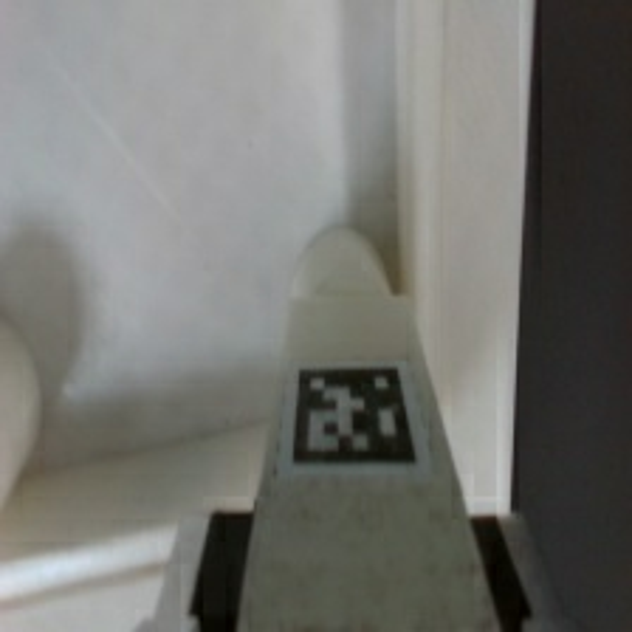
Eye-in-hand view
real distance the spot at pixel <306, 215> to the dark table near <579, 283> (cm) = 9
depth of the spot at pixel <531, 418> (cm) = 16
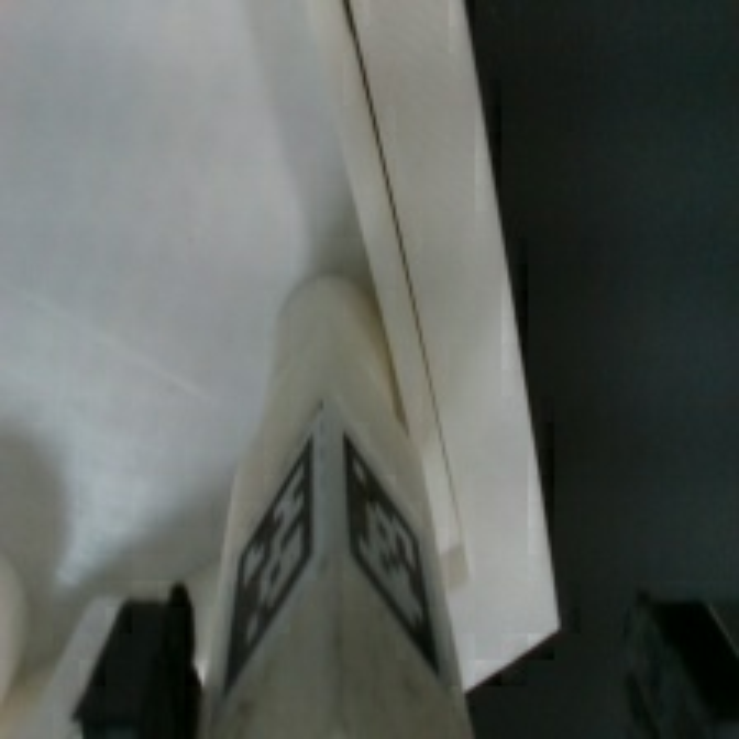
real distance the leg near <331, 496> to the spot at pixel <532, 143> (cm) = 9
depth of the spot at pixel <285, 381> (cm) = 10
